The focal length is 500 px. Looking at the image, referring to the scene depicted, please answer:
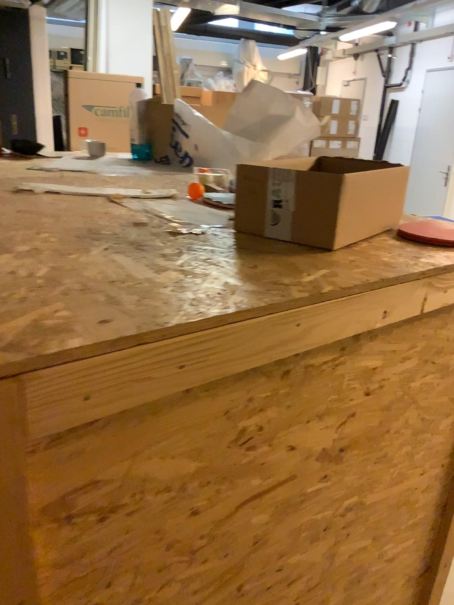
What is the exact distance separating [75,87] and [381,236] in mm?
3743

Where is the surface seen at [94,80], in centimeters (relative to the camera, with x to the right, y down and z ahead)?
(-105, -173, 403)

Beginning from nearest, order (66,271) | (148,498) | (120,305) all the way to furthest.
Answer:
(120,305)
(148,498)
(66,271)

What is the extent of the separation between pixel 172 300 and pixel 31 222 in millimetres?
446

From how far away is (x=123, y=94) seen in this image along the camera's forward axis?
412cm

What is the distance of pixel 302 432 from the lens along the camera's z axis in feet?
2.35

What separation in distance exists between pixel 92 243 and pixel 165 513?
395 mm

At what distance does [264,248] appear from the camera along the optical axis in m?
0.80

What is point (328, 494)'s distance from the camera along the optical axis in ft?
2.68

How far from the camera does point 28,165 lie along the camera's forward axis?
1.67 m

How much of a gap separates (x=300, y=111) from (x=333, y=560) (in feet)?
5.33

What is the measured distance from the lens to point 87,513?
0.52 meters

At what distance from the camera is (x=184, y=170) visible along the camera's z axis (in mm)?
2008

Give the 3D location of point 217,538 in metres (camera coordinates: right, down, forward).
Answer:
(-0.01, 0.33, 0.68)

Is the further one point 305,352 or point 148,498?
point 305,352

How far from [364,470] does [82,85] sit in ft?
13.0

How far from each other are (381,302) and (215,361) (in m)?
0.28

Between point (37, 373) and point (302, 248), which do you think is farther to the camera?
point (302, 248)

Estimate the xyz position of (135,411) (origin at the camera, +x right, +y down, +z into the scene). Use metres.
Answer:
(-0.09, 0.12, 0.51)

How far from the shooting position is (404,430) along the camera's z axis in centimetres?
91

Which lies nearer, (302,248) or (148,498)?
(148,498)

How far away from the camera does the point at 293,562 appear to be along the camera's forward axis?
82 centimetres

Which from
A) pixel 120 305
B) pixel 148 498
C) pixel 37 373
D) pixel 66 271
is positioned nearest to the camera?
pixel 37 373
